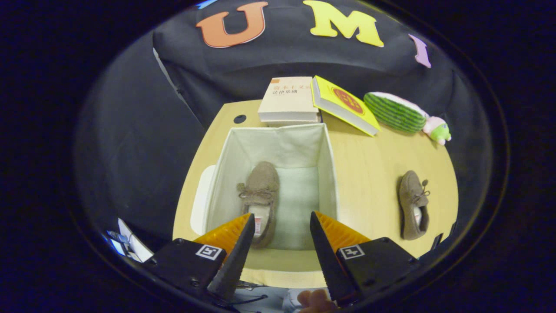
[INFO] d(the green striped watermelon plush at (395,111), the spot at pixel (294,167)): 428 millimetres
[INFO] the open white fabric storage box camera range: 239 millimetres
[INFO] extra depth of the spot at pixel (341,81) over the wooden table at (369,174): 173 millimetres
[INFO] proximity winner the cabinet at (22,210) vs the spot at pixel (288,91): no cabinet in this image
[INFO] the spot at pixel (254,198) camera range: 303 millimetres
